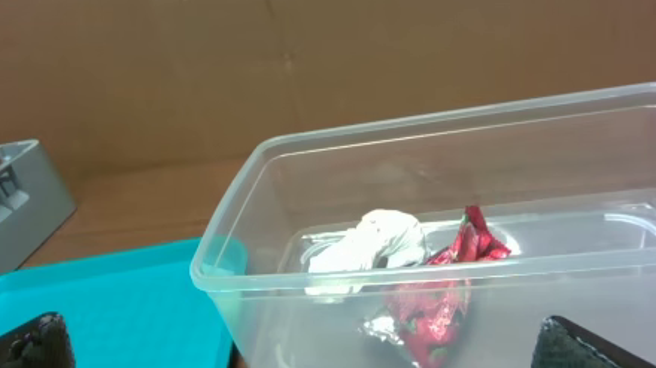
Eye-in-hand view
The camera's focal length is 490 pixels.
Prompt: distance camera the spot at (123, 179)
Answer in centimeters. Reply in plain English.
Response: From the viewpoint of this photo, the spot at (123, 179) is 69.2 cm away.

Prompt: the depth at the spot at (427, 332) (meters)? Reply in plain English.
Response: The range from the camera to the spot at (427, 332) is 0.259 m.

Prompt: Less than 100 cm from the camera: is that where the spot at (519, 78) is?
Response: Yes.

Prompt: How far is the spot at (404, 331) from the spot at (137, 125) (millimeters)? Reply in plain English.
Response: As the crow flies, the spot at (404, 331) to the spot at (137, 125) is 543 mm.

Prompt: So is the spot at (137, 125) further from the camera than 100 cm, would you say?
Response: No.

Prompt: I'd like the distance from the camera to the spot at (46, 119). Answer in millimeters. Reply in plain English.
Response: The spot at (46, 119) lies at roughly 689 mm from the camera.

